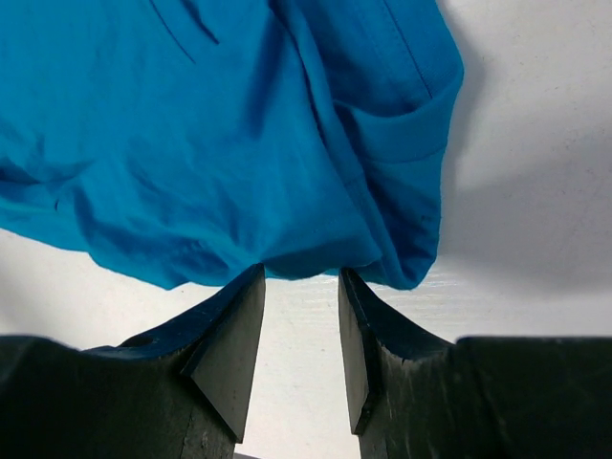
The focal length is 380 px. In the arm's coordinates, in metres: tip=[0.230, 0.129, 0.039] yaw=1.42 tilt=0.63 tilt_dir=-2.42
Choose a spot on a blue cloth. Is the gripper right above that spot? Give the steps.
Blue cloth: at (196, 141)
Where the gripper would land: (309, 265)
Error right in the image ≈ -0.057 m
Error up in the image ≈ 0.044 m
Image right, in the arm's axes = (cos(yaw), sin(yaw)) = (cos(1.42), sin(1.42)) = (0.150, 0.989)
Image up, in the arm's axes = (-sin(yaw), cos(yaw)) = (-0.989, 0.150)
Move = error right × image right + error up × image up = -0.057 × (0.150, 0.989) + 0.044 × (-0.989, 0.150) = (-0.052, -0.050) m
New position = tip + move = (0.230, 0.129) + (-0.052, -0.050) = (0.178, 0.079) m
Distance to move = √((-0.052)² + (-0.050)²) = 0.072 m
Lined up (within 0.02 m)? 0.072 ≥ 0.02, so no
